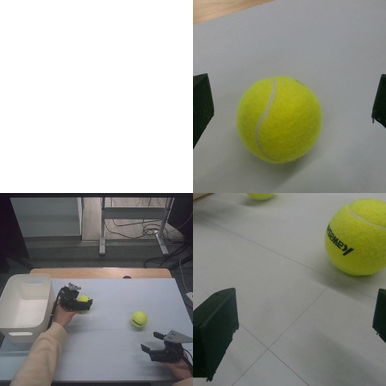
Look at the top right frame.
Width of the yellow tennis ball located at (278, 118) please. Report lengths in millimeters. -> 60 mm
